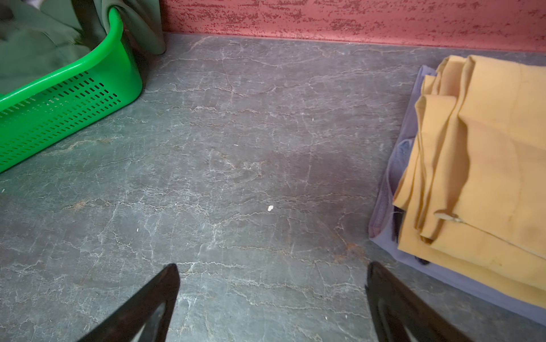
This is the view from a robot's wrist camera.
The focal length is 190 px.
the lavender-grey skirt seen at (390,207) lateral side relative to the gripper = Right.
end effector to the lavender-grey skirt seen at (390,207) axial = 94 mm.
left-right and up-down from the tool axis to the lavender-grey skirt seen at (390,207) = Right 120 mm, then down 32 mm.
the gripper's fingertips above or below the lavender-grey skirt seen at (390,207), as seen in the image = Below.
